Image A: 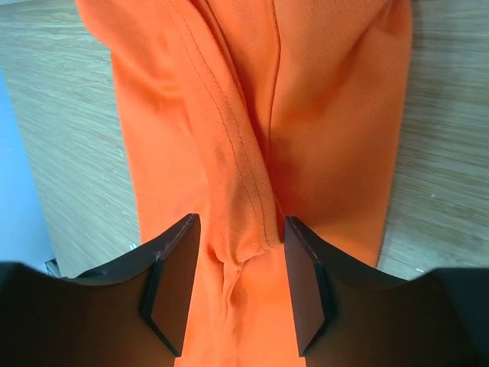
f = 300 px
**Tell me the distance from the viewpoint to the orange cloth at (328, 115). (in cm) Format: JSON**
{"value_cm": 13.3}

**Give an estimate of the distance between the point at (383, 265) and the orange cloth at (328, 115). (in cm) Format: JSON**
{"value_cm": 8.1}

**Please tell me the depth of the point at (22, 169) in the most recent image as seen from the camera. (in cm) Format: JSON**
{"value_cm": 57.8}

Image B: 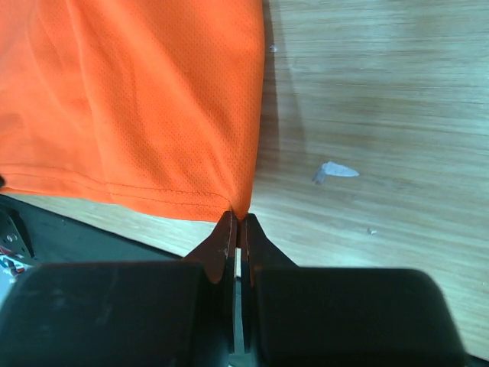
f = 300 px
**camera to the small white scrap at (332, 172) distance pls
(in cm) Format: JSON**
{"value_cm": 14.2}

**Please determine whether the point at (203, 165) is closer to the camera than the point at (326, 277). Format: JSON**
{"value": false}

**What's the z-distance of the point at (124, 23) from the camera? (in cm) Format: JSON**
{"value_cm": 14.3}

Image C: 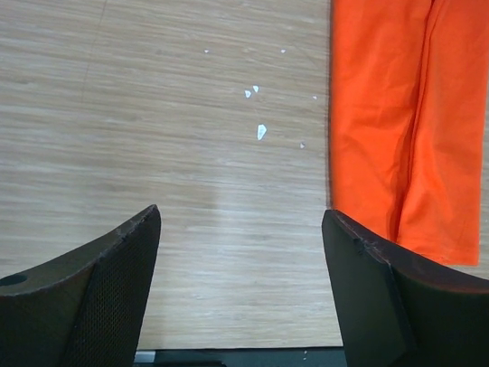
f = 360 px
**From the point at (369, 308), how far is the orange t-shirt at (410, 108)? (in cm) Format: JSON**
{"value_cm": 35.5}

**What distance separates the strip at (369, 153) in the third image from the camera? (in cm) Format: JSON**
{"value_cm": 38.5}

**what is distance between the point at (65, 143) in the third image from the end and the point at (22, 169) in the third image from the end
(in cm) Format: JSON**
{"value_cm": 28.3}

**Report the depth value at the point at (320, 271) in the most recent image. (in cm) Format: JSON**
{"value_cm": 38.1}

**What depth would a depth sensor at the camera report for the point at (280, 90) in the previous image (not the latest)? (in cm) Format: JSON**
{"value_cm": 13.5}

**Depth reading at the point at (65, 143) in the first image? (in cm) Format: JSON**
{"value_cm": 38.2}

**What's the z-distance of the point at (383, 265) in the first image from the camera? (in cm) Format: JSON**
{"value_cm": 15.1}

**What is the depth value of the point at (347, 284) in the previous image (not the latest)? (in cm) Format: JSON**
{"value_cm": 3.3}

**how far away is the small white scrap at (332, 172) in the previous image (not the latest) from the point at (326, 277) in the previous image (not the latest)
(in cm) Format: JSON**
{"value_cm": 11.4}

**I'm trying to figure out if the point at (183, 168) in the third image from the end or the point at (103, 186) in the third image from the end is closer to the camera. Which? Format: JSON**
{"value": "point at (183, 168) in the third image from the end"}

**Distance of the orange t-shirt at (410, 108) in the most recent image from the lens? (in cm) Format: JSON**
{"value_cm": 39.3}

